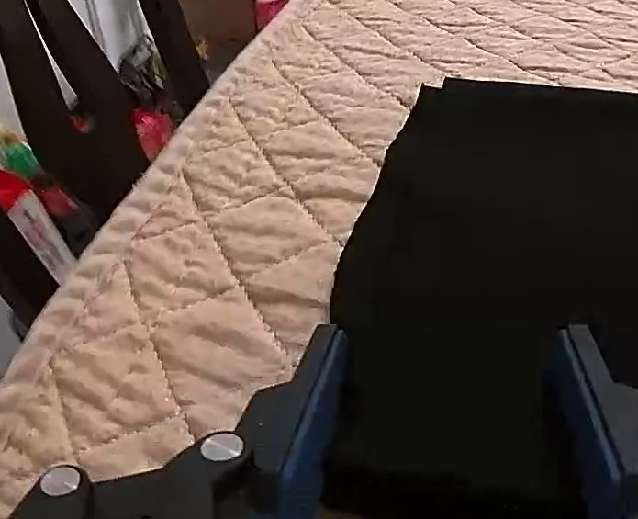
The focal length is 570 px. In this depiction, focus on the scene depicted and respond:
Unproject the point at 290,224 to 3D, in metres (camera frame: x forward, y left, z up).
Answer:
(0.160, 0.008, 0.010)

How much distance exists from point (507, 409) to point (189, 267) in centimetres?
8.9

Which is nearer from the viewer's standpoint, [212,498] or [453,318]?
[212,498]

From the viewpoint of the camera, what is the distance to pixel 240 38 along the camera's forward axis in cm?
160.7

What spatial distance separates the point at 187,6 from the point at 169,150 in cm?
160.8

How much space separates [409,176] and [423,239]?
0.027 meters

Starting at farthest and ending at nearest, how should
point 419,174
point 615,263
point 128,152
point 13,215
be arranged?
1. point 13,215
2. point 128,152
3. point 419,174
4. point 615,263

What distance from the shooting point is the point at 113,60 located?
1437 mm

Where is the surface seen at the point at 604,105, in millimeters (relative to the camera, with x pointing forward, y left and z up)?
(171, -97, 52)

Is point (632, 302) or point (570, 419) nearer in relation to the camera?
point (570, 419)

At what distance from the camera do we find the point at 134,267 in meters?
0.153

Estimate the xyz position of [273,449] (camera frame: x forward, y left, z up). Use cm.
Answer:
(8.2, 0.8, -2.8)

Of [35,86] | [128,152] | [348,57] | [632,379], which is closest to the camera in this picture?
[632,379]

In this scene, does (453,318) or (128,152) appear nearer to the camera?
(453,318)

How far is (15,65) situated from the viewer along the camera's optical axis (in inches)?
15.80

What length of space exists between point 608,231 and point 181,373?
0.371 feet

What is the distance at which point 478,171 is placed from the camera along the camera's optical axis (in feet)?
0.522

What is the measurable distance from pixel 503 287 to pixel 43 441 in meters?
0.116

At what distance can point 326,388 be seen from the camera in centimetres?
10.0

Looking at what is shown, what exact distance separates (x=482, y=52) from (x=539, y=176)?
0.313 feet

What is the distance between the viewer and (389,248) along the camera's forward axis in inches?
5.70

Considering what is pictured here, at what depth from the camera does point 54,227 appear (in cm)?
107.3

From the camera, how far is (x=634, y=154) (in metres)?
0.153
